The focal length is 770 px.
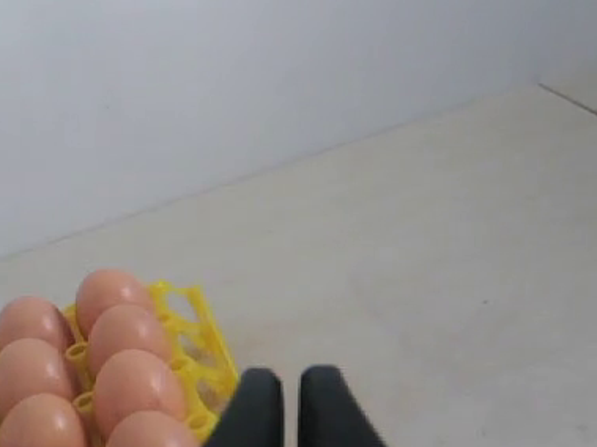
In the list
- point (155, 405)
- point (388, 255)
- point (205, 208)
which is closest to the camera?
point (155, 405)

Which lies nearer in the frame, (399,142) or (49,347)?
(49,347)

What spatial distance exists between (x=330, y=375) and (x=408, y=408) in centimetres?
29.7

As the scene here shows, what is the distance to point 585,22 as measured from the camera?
71.3 cm

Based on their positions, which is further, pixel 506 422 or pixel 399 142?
pixel 399 142

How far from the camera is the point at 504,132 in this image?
64.3 centimetres

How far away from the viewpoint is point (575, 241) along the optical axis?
0.48 m

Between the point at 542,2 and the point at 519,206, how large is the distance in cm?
25.1

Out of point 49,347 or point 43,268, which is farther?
point 43,268

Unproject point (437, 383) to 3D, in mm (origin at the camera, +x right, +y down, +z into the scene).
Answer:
(72, 83, 404)

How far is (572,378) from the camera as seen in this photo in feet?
1.26

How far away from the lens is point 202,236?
2.008 feet

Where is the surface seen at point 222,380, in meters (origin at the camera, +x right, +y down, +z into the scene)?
(-0.038, 0.079, 0.391)

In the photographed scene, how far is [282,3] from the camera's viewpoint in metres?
0.64

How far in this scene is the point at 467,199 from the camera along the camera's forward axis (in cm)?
56.2

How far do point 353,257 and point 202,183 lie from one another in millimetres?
213

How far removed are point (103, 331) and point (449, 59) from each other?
43.8 cm

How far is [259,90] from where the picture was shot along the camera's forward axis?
2.191 feet

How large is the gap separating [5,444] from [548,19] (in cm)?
58.0

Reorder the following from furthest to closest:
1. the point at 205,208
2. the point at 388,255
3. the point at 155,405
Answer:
the point at 205,208 → the point at 388,255 → the point at 155,405

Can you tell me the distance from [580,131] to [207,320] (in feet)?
1.15

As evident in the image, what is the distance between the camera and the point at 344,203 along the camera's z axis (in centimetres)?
60.3

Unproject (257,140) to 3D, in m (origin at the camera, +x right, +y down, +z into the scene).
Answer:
(-0.036, -0.074, 0.689)
